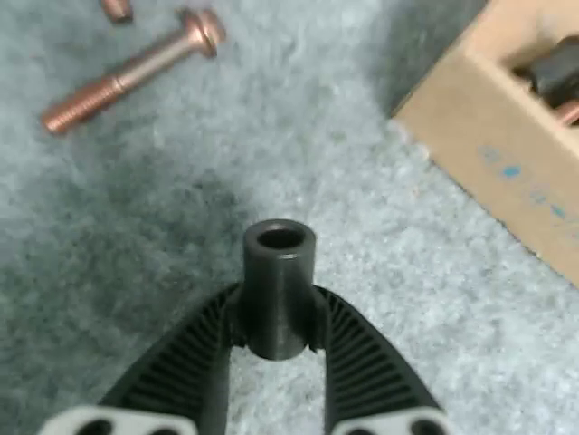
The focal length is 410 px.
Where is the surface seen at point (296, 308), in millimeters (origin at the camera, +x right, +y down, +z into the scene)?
(-1, 24, 110)

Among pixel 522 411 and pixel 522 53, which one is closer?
pixel 522 411

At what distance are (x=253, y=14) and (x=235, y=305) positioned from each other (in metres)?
0.125

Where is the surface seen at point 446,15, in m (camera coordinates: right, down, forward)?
(0.070, -0.096, 0.195)

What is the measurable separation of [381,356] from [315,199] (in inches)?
3.04

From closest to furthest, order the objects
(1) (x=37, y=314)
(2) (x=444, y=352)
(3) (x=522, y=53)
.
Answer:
(1) (x=37, y=314) → (2) (x=444, y=352) → (3) (x=522, y=53)

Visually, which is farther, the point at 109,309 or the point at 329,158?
the point at 329,158

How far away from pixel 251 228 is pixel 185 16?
94 millimetres

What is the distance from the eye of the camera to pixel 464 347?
0.515ft

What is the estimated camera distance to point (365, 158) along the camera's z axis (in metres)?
0.167

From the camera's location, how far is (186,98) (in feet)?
0.517

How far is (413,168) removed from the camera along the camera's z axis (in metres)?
0.171

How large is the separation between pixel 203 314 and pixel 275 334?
0.021 meters

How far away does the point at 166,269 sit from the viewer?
0.141m

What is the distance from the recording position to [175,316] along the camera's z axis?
13.9cm

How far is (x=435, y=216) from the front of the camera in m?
0.168

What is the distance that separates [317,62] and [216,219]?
8.0 centimetres

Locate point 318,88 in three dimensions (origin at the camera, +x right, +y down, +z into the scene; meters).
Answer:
(0.008, -0.054, 0.171)

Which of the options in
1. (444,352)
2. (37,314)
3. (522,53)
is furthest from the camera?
(522,53)

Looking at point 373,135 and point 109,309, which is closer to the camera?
point 109,309

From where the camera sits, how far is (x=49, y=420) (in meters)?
0.124

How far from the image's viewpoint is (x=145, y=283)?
139 millimetres

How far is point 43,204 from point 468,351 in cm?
16.2
